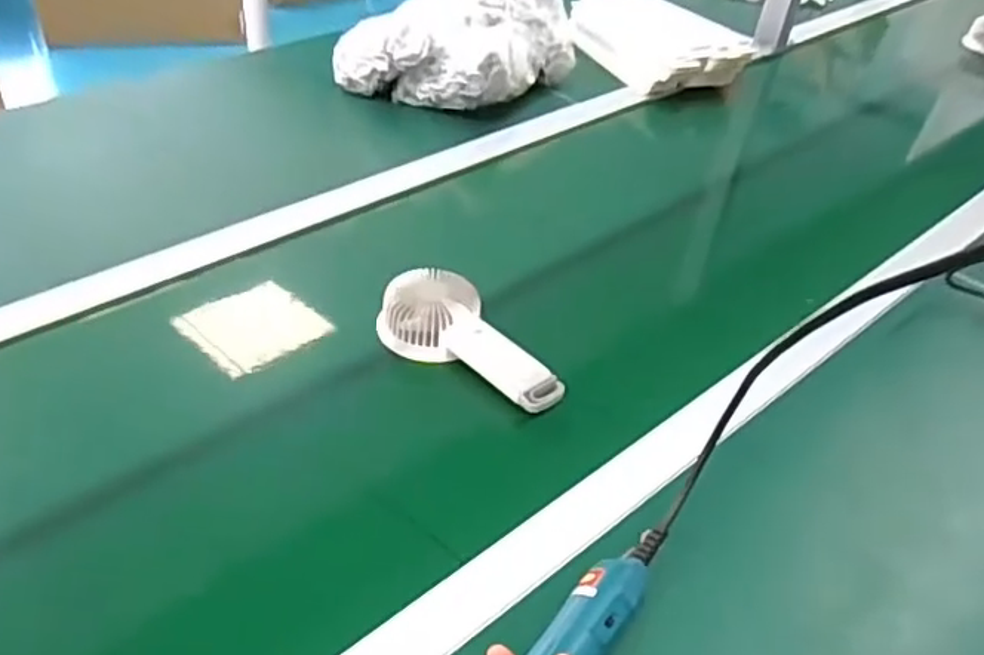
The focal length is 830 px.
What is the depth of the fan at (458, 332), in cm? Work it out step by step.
Edge pixels: (380, 306), (565, 387)
Physical size: about 16.4 cm
Size in pixels = sqrt((565 - 380)^2 + (387 - 306)^2) = 202 px
Depth = focal length * physical size / size in pixels = 830 * 16.4 / 202 = 67.4 cm
